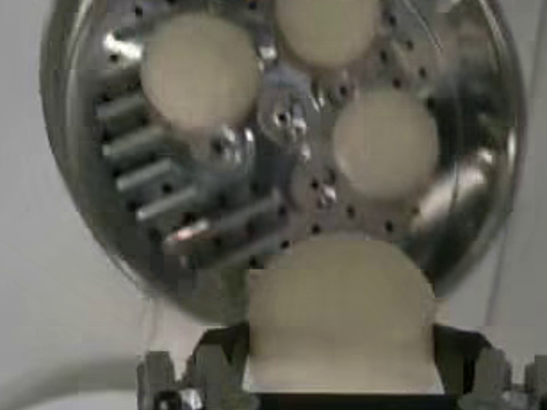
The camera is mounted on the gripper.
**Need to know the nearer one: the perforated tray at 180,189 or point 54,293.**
perforated tray at 180,189

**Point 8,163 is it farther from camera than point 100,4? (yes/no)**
yes

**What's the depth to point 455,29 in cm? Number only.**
39.2

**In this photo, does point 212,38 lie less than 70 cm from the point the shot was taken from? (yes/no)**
yes

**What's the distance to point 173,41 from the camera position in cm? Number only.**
35.7

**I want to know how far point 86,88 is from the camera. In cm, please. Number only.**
36.5

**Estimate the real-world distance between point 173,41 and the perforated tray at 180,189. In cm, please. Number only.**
9.3

